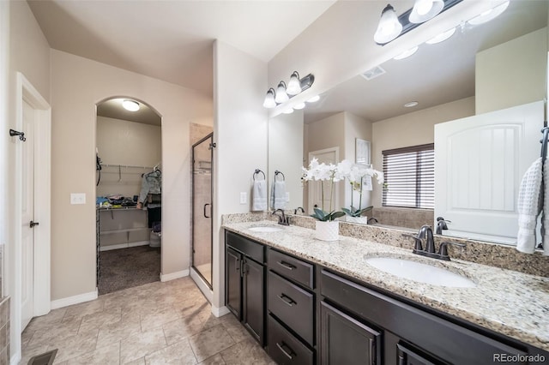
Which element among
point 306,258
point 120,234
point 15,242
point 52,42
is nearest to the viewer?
point 306,258

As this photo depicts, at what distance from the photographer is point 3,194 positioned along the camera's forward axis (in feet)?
4.43

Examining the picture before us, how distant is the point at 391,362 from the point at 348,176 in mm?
1079

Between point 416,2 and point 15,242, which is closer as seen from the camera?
point 416,2

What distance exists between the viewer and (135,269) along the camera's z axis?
10.5 ft

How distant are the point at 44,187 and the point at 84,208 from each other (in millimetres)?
398

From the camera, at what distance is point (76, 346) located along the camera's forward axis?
5.40 ft

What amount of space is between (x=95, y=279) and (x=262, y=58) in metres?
3.20

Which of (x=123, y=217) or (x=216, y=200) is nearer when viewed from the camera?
(x=216, y=200)

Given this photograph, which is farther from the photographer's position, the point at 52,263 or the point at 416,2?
the point at 52,263

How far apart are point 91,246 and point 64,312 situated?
0.64 metres

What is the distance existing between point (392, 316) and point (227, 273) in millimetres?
1576

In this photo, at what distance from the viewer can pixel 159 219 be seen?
4.19 metres

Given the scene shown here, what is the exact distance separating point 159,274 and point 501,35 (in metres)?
3.95

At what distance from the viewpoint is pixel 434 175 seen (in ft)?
3.90

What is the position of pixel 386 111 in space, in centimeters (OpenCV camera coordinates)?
(76, -48, 143)

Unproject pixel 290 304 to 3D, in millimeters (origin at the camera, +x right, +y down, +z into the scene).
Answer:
(97, 747, 1278)

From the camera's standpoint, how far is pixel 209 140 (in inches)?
106

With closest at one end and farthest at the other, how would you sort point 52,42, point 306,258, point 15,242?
1. point 306,258
2. point 15,242
3. point 52,42

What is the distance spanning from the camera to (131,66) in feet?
8.41

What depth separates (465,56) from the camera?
1.11 m

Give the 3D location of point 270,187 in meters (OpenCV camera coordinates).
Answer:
(-0.04, 0.05, 2.41)

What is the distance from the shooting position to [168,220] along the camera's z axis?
2.90 metres
